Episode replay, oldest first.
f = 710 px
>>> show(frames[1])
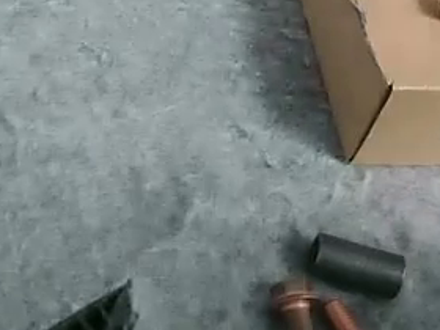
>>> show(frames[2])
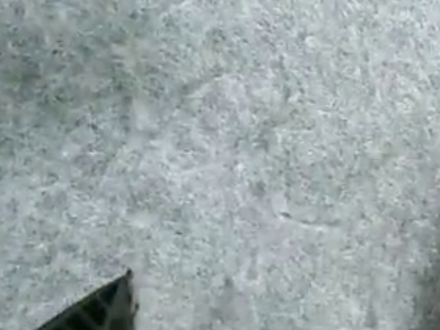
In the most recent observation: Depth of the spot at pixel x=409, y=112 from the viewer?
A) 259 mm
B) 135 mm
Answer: A
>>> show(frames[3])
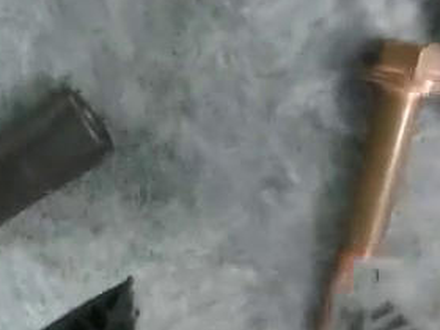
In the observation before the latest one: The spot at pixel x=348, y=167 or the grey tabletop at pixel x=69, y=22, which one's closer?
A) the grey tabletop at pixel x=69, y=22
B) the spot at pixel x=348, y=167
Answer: A
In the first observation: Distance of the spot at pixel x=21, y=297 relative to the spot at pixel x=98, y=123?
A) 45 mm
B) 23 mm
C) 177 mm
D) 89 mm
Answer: D
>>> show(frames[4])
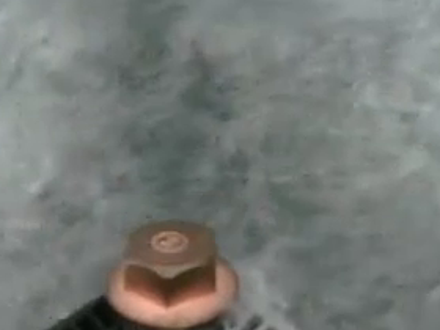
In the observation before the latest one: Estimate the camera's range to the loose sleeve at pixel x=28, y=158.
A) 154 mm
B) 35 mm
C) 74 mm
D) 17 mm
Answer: A
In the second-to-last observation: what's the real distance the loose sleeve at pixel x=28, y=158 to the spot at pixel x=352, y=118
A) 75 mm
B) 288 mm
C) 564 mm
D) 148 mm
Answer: A
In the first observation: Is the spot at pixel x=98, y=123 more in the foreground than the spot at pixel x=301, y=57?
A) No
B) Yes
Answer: B
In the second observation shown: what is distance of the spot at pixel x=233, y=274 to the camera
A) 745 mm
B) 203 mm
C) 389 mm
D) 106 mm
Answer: B
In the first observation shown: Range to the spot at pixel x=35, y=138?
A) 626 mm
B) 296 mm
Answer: B
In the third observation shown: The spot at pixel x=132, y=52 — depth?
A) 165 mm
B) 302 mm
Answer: A
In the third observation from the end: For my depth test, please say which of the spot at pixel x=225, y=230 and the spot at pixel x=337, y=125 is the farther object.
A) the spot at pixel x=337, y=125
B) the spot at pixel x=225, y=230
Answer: A
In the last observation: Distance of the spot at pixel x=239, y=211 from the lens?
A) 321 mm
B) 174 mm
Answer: B
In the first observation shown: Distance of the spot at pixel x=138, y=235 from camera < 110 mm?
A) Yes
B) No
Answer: B
